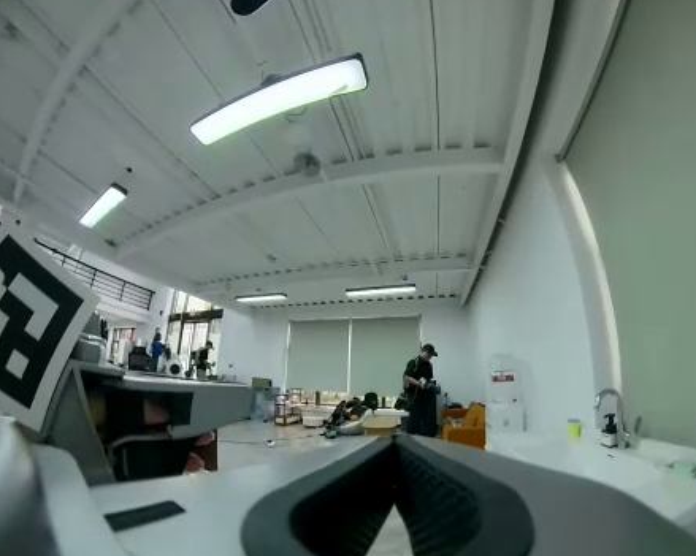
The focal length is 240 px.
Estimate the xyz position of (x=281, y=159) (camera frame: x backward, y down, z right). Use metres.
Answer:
(-2.075, -1.053, -0.604)

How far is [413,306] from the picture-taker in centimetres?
487.2

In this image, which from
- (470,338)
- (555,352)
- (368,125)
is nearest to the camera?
(555,352)

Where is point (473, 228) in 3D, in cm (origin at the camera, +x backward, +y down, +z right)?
(-270.0, -65.5, 151.9)

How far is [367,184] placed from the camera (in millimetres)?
2299

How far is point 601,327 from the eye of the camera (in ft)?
2.565

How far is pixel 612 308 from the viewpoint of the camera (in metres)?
0.769

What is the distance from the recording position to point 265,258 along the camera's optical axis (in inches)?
151.46

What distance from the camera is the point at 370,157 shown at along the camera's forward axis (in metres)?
2.002

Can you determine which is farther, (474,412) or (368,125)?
(474,412)

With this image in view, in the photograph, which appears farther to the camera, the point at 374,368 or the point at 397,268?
the point at 374,368

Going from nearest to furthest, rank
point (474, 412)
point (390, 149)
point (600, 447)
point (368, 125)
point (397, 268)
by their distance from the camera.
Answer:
point (600, 447), point (368, 125), point (390, 149), point (474, 412), point (397, 268)

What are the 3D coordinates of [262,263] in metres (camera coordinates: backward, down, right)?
(-4.004, -0.255, -1.424)

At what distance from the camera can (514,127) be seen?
1275mm

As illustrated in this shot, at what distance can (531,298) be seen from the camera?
1.550 metres

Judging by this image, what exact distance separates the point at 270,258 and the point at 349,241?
4.586 feet

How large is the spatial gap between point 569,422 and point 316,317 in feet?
16.496

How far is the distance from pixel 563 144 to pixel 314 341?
518.4cm

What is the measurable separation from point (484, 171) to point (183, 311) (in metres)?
6.953

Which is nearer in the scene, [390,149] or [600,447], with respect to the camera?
[600,447]

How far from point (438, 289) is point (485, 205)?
7.896ft

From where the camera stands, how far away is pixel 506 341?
7.088ft

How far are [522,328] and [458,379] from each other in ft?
9.402
